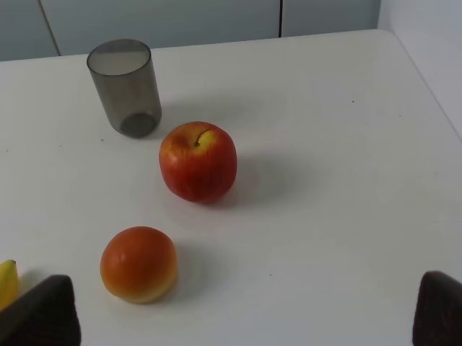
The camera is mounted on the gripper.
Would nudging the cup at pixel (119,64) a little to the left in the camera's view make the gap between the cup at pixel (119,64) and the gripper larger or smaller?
larger
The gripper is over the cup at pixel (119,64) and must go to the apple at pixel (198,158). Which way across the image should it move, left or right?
right
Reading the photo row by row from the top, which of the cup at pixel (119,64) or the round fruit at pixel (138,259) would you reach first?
the cup
